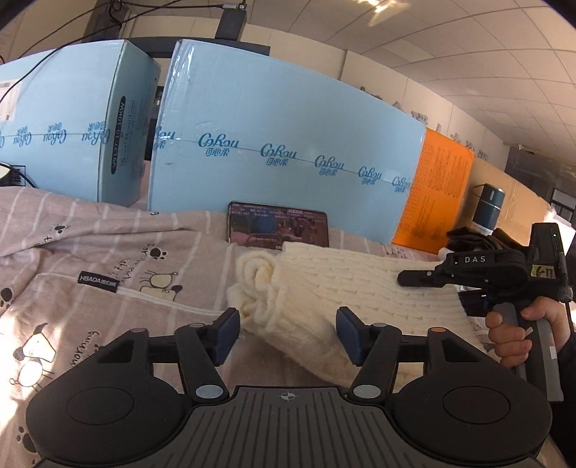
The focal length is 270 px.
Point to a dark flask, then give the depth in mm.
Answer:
(487, 208), 516 mm

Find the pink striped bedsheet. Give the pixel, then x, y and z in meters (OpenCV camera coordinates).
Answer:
(90,252), at (-0.221, 0.005, 0.239)

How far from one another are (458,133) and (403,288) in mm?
5508

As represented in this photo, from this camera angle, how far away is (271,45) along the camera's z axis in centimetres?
314.7

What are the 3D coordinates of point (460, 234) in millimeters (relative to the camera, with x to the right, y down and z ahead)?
(343, -27, 459)

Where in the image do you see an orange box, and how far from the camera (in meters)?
[436,201], 0.570 meters

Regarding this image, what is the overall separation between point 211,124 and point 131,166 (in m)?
0.194

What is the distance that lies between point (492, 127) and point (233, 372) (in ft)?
20.426

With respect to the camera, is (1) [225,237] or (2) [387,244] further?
(2) [387,244]

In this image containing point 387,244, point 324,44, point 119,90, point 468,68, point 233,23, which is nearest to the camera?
point 119,90

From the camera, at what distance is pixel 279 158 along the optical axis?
37.0 cm

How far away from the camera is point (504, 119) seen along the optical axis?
3.255 metres

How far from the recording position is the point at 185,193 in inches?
13.32

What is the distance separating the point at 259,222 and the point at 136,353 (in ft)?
1.033

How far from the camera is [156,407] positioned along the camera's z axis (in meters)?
0.050

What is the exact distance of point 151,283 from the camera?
0.234 m

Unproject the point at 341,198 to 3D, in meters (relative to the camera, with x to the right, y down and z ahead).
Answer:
(0.087, -0.082, 0.441)

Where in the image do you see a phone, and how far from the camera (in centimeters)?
(279,228), 39.1 centimeters

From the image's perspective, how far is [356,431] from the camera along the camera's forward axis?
0.154ft

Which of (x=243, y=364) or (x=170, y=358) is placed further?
(x=243, y=364)

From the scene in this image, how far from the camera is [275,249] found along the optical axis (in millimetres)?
380

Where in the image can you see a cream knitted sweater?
(360, 288)
